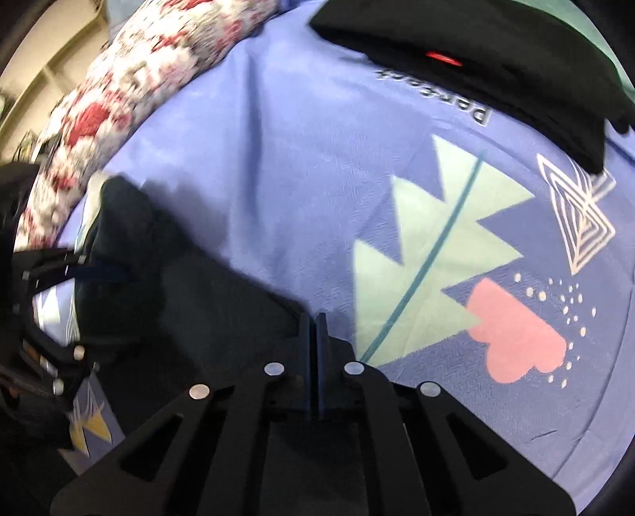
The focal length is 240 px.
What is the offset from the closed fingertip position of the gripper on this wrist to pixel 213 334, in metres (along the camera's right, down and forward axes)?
(-0.062, 0.009, 0.005)

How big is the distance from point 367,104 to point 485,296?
0.135 meters

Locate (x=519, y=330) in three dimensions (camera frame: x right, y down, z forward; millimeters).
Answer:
(89, 30, 74)

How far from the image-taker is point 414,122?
122 millimetres

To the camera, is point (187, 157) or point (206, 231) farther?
point (187, 157)

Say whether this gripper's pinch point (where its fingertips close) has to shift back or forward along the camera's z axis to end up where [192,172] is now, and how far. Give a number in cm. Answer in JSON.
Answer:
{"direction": "forward", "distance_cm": 3.9}

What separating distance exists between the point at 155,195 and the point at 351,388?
0.211 meters

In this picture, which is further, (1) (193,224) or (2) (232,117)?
(2) (232,117)

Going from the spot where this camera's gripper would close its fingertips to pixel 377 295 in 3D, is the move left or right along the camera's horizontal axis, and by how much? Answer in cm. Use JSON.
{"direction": "right", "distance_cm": 2.5}

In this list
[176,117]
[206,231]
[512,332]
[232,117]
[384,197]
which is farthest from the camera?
[176,117]

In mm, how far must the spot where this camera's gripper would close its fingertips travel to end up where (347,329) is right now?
35

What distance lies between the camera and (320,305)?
0.344 feet

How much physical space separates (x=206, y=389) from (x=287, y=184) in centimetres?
11.0

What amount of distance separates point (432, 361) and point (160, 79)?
476mm

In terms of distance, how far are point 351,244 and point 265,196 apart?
58 mm

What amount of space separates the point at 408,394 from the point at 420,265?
0.177 ft

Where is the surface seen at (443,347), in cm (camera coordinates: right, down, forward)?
(5.2, 3.5, 8.4)

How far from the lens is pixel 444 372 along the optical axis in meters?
0.080

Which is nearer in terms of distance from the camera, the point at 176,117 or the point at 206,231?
the point at 206,231

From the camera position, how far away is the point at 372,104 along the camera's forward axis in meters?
0.135

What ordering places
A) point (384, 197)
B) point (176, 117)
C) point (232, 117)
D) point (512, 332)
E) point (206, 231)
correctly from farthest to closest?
point (176, 117)
point (232, 117)
point (206, 231)
point (384, 197)
point (512, 332)

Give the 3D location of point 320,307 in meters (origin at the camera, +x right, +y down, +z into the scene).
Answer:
(0.003, 0.020, 0.105)

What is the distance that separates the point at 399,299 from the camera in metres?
0.096

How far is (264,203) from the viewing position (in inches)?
5.20

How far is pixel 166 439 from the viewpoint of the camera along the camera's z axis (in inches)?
1.85

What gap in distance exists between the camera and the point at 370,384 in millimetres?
68

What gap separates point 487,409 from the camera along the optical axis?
0.222 feet
